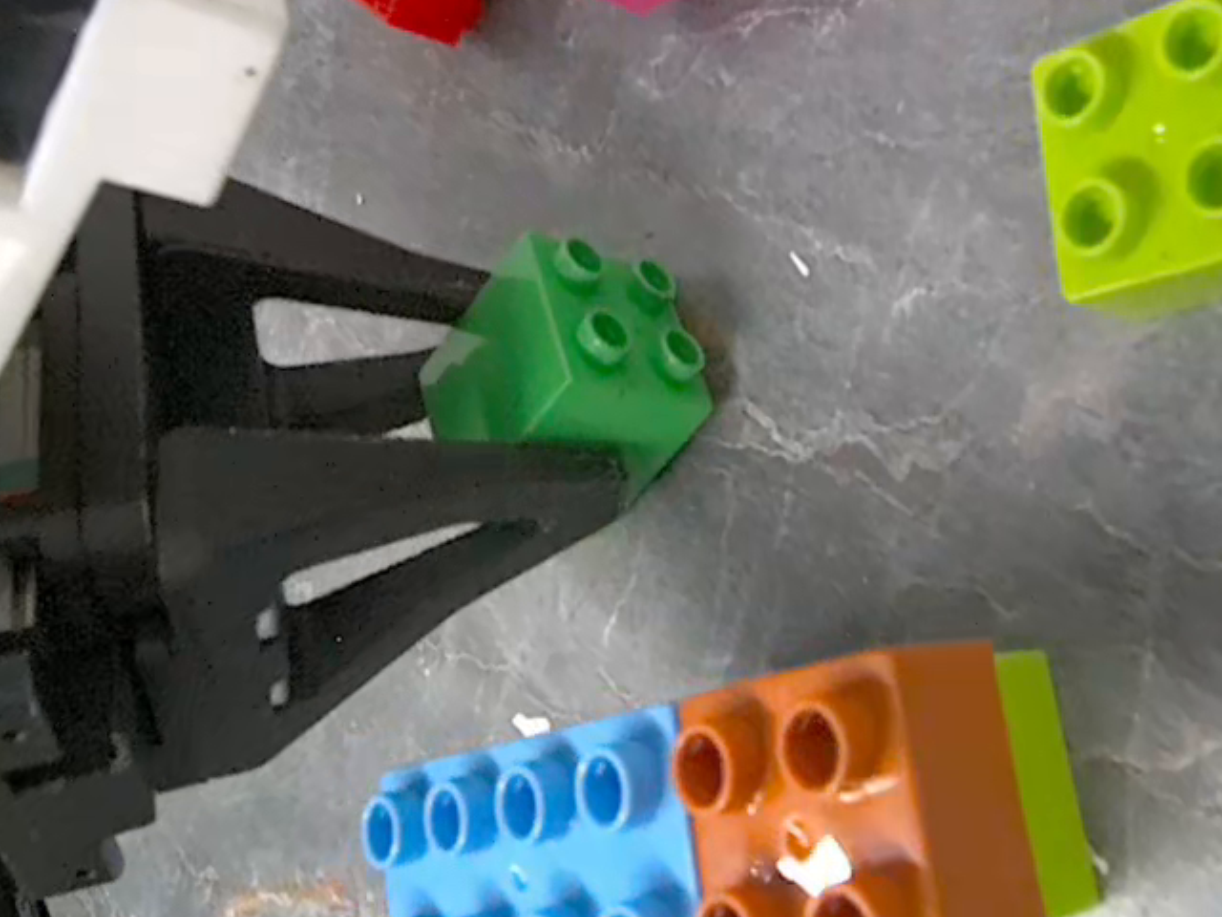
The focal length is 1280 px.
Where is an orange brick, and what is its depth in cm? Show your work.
Pixel: (842, 768)
Edges: (697, 873), (1021, 809)
Span in the image = sqrt((1021 - 697)^2 + (873 - 809)^2) = 330 px
Actual span ≈ 3.6 cm
Depth = focal length * actual span / span in the image = 1280 * 3.6 / 330 = 14.0 cm
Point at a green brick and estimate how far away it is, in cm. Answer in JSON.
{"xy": [1200, 180], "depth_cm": 15.0}
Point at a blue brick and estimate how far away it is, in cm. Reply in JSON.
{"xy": [539, 841], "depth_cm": 15.8}
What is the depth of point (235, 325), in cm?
22.4
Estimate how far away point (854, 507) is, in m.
0.21
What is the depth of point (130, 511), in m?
0.17
